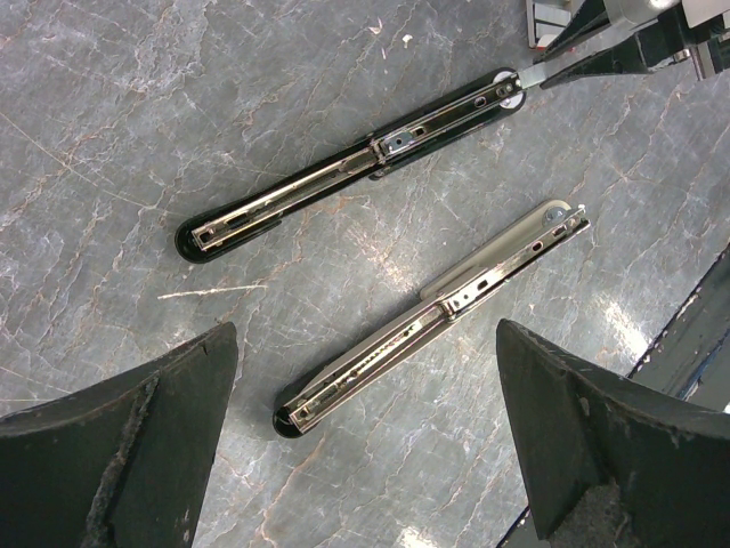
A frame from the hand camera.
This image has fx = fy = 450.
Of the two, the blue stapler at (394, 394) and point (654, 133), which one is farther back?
no blue stapler in view
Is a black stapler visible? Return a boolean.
true
